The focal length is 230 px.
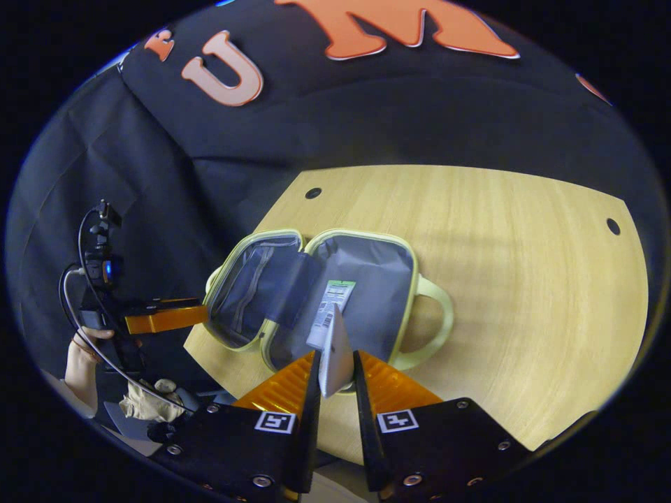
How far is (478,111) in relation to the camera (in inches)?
11.76

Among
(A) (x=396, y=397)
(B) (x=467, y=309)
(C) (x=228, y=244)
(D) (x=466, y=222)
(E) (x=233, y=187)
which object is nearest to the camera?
(A) (x=396, y=397)

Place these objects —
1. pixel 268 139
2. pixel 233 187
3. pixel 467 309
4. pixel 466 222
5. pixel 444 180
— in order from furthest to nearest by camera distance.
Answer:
pixel 233 187, pixel 268 139, pixel 444 180, pixel 466 222, pixel 467 309

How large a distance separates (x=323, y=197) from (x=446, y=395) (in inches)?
24.74

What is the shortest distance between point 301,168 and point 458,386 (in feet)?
2.58

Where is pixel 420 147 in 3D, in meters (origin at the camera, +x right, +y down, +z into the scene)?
(0.211, -0.295, 0.476)

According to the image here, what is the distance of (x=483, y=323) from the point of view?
29.0cm

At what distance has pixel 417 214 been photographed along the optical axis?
1.567 ft

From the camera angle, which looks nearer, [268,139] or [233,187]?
[268,139]

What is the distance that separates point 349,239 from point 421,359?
277mm

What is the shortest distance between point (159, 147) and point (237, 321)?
662 millimetres

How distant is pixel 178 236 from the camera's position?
0.87 metres

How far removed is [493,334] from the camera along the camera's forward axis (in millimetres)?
270

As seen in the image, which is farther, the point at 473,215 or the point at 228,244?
the point at 228,244

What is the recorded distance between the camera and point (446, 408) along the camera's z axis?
6.1 centimetres

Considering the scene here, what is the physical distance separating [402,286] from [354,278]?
9.9 centimetres

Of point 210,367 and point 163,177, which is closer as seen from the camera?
point 210,367

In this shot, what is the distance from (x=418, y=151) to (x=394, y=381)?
1.870 ft

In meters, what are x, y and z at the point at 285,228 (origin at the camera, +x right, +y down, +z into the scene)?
(-0.144, -0.077, 0.640)

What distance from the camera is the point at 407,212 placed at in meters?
0.49

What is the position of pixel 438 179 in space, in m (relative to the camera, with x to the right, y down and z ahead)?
(0.267, -0.214, 0.515)

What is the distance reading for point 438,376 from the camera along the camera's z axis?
0.27 meters

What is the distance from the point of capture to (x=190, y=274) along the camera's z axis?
0.98m
